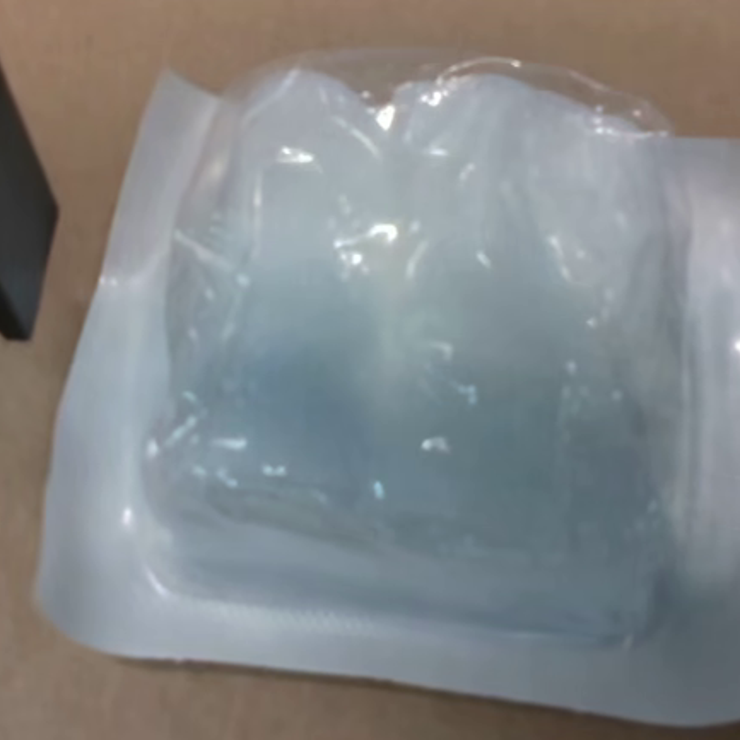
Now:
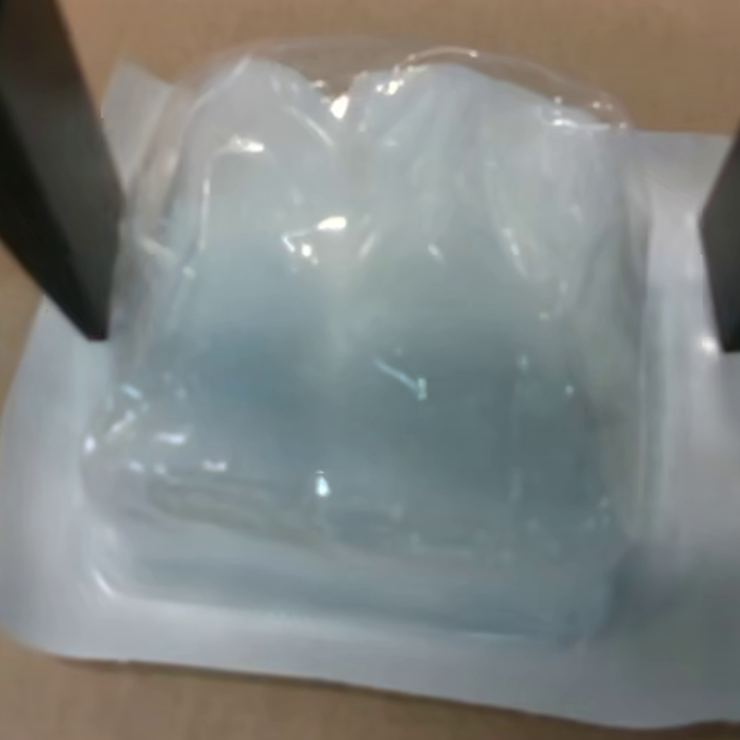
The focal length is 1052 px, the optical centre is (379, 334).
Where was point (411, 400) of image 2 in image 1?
[461, 407]
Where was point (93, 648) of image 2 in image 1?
[148, 647]
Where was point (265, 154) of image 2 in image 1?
[315, 164]
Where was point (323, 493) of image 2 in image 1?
[379, 498]
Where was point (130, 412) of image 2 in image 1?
[191, 418]
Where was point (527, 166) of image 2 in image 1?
[570, 174]
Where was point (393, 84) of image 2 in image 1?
[437, 95]
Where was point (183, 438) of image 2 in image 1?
[242, 443]
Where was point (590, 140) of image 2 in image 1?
[631, 148]
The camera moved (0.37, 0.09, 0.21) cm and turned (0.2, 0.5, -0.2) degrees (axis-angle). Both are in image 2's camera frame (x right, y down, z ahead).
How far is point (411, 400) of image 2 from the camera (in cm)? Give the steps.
Same point in image 1: (461, 407)
Lens distortion: small
Without the rotation = (461, 407) rotated by (-0.2, -0.5, 0.2) degrees = (452, 411)
Disparity in x = 452 - 411 = 41 px
Pixels from centre = 452 - 379 = 73 px
Depth = (focal length · move right - pixels from centre · move ahead) / disparity = (1052 · 0.37 - 73 · 0.21) / 41 = (389.24 - 15.33) / 41 = 373.91 / 41 = 9.1 cm
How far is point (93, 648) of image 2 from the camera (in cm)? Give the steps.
Same point in image 1: (148, 647)
Lens distortion: small
Without the rotation = (148, 647) rotated by (-0.2, -0.5, 0.2) degrees = (137, 651)
Disparity in x = 137 - 93 = 44 px
Pixels from centre = 137 - 379 = -242 px
Depth = (focal length · move right - pixels from centre · move ahead) / disparity = (1052 · 0.37 - (-242) · 0.21) / 44 = (389.24 - (-50.82)) / 44 = 440.06 / 44 = 10.0 cm
